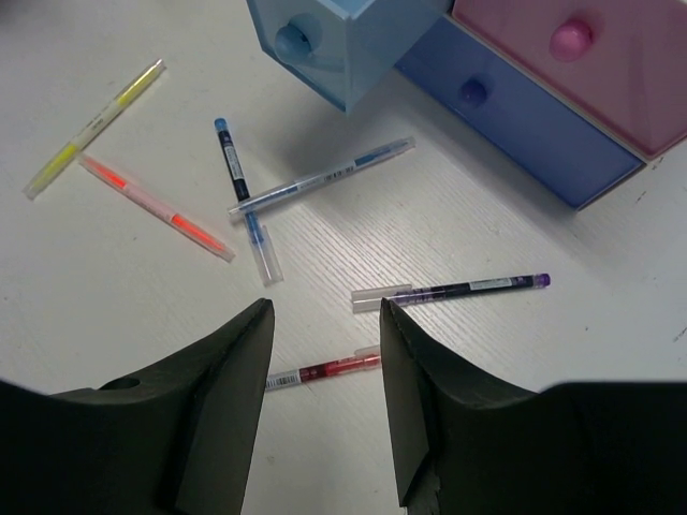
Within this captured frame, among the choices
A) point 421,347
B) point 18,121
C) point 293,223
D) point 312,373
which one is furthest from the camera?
point 18,121

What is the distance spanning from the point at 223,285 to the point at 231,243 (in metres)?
0.033

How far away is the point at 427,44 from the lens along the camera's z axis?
0.997ft

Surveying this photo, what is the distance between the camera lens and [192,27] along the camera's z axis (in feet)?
1.204

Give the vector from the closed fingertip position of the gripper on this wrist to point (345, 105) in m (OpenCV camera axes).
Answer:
(0.007, -0.107, 0.092)

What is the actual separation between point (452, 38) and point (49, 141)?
12.74 inches

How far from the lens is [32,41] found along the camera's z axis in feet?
1.203

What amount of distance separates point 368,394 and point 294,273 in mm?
100

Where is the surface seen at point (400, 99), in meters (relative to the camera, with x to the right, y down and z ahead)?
(0.047, -0.135, 0.343)

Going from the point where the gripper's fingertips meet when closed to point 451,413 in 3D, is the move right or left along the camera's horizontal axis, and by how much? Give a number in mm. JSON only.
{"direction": "right", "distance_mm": 20}

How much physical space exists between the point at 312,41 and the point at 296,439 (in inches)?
9.45

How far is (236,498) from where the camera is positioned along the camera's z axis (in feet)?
0.328

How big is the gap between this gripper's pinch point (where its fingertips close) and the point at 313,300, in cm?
15.4

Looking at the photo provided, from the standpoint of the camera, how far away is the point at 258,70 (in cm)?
35.4

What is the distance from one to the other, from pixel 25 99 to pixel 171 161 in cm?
14.5

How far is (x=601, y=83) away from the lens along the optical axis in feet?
0.735

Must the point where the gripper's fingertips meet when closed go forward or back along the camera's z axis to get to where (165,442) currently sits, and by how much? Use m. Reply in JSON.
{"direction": "back", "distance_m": 0.089}

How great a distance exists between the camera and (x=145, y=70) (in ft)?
1.161

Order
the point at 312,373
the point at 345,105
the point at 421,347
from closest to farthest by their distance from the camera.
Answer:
the point at 421,347 < the point at 345,105 < the point at 312,373

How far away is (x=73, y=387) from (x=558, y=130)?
1.217 feet

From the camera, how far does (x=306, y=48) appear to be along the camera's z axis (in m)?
0.220

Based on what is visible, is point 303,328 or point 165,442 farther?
point 303,328

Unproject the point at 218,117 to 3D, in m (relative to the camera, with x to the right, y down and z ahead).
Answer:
(-0.103, -0.120, 0.343)

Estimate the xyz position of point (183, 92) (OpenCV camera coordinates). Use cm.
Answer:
(-13.5, -14.3, 34.9)

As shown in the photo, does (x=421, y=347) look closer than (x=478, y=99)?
Yes

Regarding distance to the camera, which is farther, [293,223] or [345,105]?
[293,223]

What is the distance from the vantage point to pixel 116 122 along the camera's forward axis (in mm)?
344
